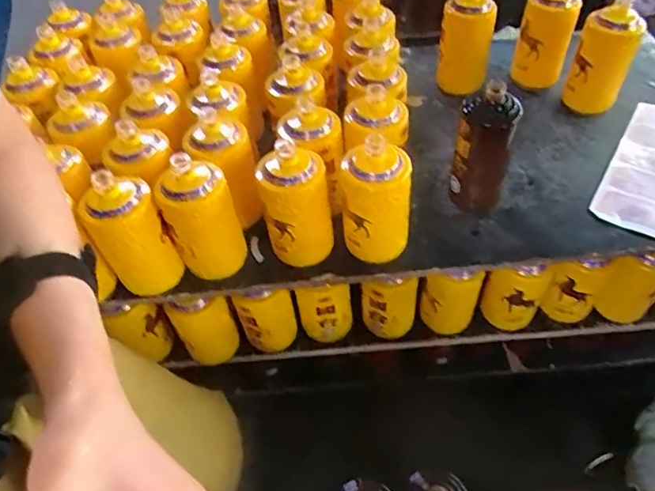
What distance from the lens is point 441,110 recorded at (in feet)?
3.173

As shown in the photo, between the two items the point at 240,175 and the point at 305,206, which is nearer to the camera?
the point at 305,206

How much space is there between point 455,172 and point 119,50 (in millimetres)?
666

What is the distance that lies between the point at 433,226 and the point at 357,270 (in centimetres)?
14.3

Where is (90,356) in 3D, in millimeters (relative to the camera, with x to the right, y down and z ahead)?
(-134, 63, 286)

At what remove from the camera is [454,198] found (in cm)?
79.7

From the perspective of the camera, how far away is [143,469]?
0.808 ft

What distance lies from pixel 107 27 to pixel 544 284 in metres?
0.847

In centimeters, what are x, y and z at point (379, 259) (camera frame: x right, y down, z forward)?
(7.3, 2.0, 70.9)

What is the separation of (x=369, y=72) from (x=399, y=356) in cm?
54.9

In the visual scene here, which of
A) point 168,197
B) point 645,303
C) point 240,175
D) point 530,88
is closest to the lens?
point 168,197

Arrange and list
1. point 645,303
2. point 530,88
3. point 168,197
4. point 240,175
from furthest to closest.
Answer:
1. point 530,88
2. point 645,303
3. point 240,175
4. point 168,197

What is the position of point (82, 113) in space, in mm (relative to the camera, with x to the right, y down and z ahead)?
(-357, -192, 746)

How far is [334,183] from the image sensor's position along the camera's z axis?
29.06 inches

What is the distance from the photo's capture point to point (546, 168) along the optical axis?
0.844 m

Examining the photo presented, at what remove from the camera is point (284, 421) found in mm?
998

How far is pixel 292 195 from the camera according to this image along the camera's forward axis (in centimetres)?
62.4

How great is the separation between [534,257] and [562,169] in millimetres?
232

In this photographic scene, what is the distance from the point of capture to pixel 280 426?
3.264 ft

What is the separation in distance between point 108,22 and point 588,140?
34.06 inches

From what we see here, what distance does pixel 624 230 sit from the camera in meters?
0.745

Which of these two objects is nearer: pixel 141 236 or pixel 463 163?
pixel 141 236

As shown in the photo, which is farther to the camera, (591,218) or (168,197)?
(591,218)
